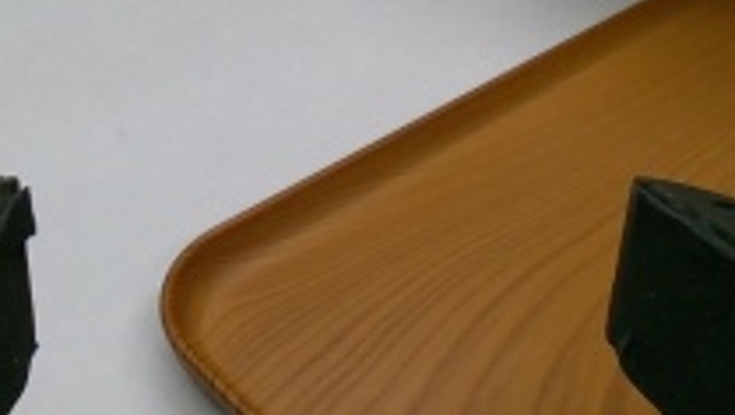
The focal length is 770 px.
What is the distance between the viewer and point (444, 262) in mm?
226

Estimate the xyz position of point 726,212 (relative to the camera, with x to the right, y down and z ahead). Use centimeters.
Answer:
(4.3, 0.1, 9.8)

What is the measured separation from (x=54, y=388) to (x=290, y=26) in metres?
0.221

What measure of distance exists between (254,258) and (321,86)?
4.48 inches

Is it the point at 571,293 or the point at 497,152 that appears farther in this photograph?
the point at 497,152

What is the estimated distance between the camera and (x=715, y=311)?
0.297ft

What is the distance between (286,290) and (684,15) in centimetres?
24.6

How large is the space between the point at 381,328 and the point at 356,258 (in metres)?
0.028

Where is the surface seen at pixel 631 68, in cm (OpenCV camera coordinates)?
(10.4, -5.5, 32.1)

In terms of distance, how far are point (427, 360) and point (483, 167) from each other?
0.089 m

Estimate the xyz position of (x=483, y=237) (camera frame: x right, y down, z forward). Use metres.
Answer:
(0.034, 0.009, 0.235)

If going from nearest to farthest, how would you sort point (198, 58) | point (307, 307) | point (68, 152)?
point (307, 307) → point (68, 152) → point (198, 58)

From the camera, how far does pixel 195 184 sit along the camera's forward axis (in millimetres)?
258

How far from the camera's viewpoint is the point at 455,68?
12.92 inches

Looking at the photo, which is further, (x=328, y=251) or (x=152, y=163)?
(x=152, y=163)

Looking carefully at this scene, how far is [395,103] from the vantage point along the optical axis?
305 millimetres

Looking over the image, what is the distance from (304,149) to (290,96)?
0.038 metres

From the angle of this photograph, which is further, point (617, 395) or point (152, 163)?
point (152, 163)

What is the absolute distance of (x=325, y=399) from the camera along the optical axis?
18.4 cm

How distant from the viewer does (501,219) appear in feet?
0.793

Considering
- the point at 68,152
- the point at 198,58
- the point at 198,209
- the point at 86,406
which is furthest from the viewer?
the point at 198,58

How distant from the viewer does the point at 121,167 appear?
264 mm

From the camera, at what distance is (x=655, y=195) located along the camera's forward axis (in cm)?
10.2
